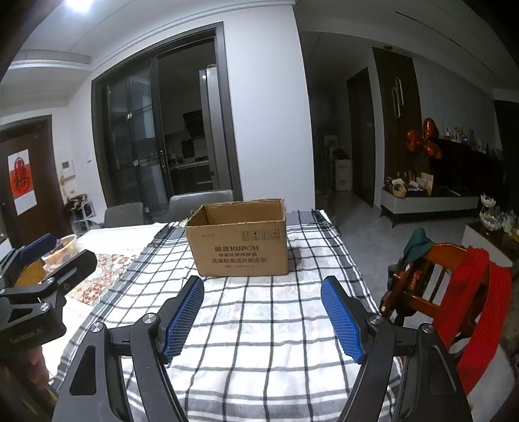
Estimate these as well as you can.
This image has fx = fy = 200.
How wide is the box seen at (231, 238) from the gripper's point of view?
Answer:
23 cm
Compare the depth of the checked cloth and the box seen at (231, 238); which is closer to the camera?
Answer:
the checked cloth
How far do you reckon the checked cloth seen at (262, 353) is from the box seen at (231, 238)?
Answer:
25 cm
